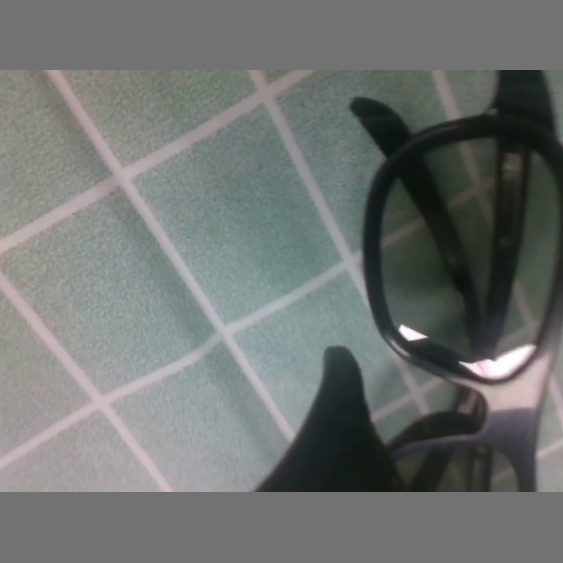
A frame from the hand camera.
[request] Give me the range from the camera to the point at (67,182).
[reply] The range from the camera to the point at (67,182) is 123 millimetres.
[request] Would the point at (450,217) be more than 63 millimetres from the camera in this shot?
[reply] Yes
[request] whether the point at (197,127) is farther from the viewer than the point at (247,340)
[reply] No
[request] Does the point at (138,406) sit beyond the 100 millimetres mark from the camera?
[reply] Yes
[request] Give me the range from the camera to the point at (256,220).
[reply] Measured from the camera, the point at (256,220) is 134 millimetres away.
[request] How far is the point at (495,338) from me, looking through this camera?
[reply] Measured from the camera, the point at (495,338) is 143 millimetres away.
